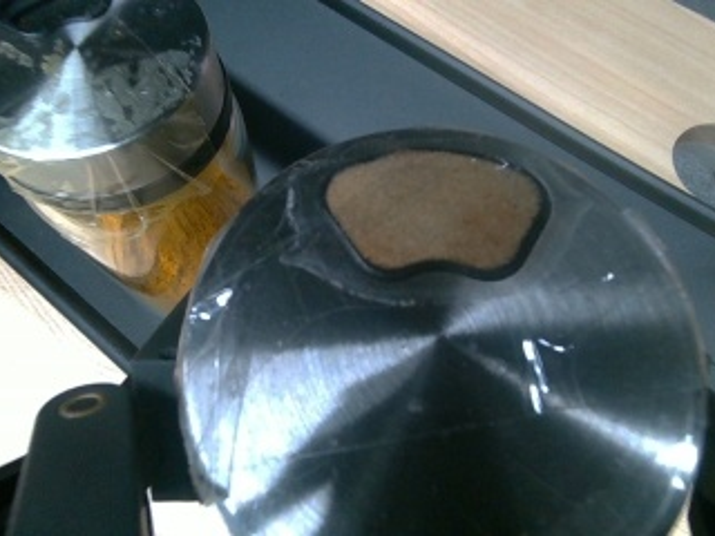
Locate a brushed metal lid with one point. Write 'NOT_FOUND' for anything that's not in the picture. -> x=454, y=378
At which pixel can you see a spice jar, and how far away, in centimeters? Write 'NOT_FOUND' for anything that's not in the picture. -> x=443, y=336, 6.7 centimeters
Which has the lower depth value, the spot at x=439, y=59 or the spot at x=12, y=282? Use a full sentence. -> For the spot at x=439, y=59 versus the spot at x=12, y=282, closer to the camera is the spot at x=12, y=282.
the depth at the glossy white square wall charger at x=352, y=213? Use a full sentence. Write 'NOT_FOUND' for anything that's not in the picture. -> NOT_FOUND
